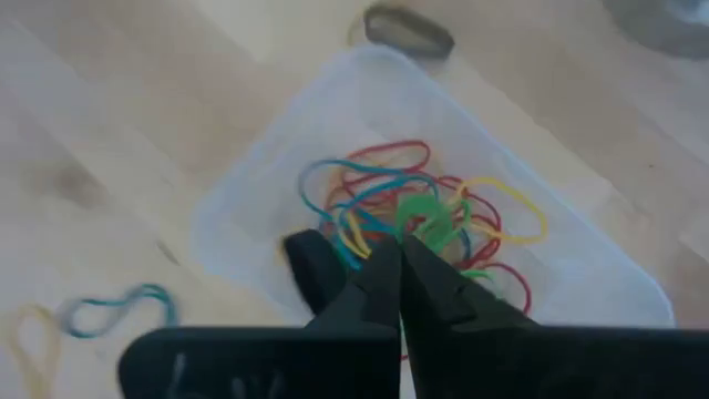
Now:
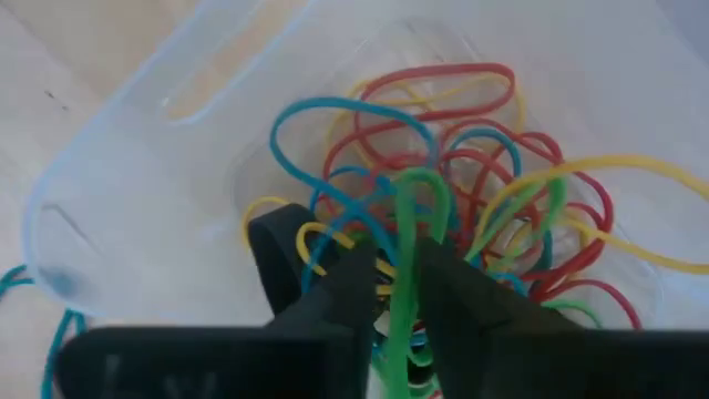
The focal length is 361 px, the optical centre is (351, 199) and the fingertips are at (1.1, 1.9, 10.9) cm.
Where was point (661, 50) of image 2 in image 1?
[511, 124]
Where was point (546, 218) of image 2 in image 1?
[462, 226]
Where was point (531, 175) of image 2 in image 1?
[448, 200]
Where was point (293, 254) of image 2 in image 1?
[316, 262]
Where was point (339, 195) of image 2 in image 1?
[336, 221]
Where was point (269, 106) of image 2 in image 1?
[297, 167]
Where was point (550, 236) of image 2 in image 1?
[467, 237]
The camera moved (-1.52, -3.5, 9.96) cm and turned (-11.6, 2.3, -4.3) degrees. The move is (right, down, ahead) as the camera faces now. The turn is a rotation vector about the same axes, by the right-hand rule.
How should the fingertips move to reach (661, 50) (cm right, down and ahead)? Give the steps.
In image 1: (511, 124)
Lens distortion: small
Without the rotation = (511, 124) rotated by (11.6, -2.3, 4.3) degrees = (511, 58)
Parallax in x = 511 - 661 = -150 px
Pixels from centre = 511 - 351 = 160 px
Depth = (focal length * move right - pixels from centre * move ahead) / parallax = (361 * (-1.52) - 160 * 9.96) / (-150) = (-548.72 - 1593.6) / (-150) = -2142.32 / (-150) = 14.3 cm
Right of the camera ~ 12.5 cm
Down from the camera ~ -6.0 cm
From the fingertips = (right, down, depth) - fingertips = (12.5, -6.0, 14.3) - (1.1, 1.9, 10.9) = (11.4, -7.9, 3.4) cm
Would the fingertips close on that exact spot? no
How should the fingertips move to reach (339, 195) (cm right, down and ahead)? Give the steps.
In image 1: (336, 221)
Lens distortion: small
Without the rotation = (336, 221) rotated by (11.6, -2.3, 4.3) degrees = (322, 146)
Parallax in y = 146 - 195 = -49 px
Pixels from centre = 146 - 199 = -53 px
Depth = (focal length * move down - pixels from centre * move ahead) / parallax = (361 * (-3.5) - (-53) * 9.96) / (-49) = (-1263.5 - (-527.88)) / (-49) = -735.62 / (-49) = 15.0 cm
Right of the camera = (x - centre x) * depth / focal length = (339 - 351) * 15.0 / 361 = -0.5 cm
Down from the camera = (y - centre y) * depth / focal length = (195 - 199) * 15.0 / 361 = -0.2 cm
From the fingertips = (right, down, depth) - fingertips = (-0.5, -0.2, 15.0) - (1.1, 1.9, 10.9) = (-1.6, -2.1, 4.1) cm
Would the fingertips close on that exact spot? no
